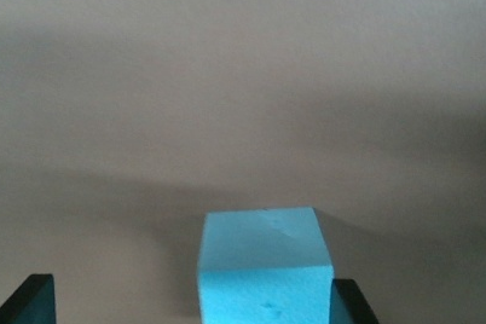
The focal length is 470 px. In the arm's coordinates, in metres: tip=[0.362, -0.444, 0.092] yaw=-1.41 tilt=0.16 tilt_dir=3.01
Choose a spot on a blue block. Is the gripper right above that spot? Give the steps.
Blue block: at (265, 271)
Where the gripper would land: (211, 195)
Offset right in the image ≈ 0.027 m
Offset up in the image ≈ -0.010 m
Image right, in the arm's axes = (cos(yaw), sin(yaw)) = (cos(-1.41), sin(-1.41)) = (0.160, -0.987)
Image up, in the arm's axes = (-sin(yaw), cos(yaw)) = (0.987, 0.160)
Move = offset right × image right + offset up × image up = 0.027 × (0.160, -0.987) + (-0.010) × (0.987, 0.160) = (-0.006, -0.028) m
Target = tip + move = (0.362, -0.444) + (-0.006, -0.028) = (0.356, -0.472) m
Distance to move = √((-0.006)² + (-0.028)²) = 0.029 m
Lined up (within 0.02 m)? 0.029 ≥ 0.02, so no
